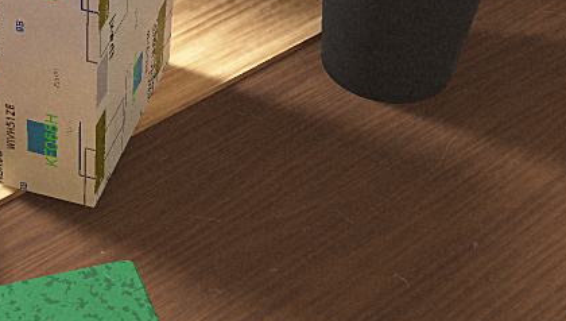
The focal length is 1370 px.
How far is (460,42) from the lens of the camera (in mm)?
572

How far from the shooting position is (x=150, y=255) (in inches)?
19.62

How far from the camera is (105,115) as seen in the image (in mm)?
493

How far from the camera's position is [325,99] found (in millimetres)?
578

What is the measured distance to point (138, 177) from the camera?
0.53 meters

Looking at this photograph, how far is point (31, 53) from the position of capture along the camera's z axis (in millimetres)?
468

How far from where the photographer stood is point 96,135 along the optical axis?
48.6 centimetres

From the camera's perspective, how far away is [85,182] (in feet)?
1.65

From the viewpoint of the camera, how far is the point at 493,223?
20.92 inches
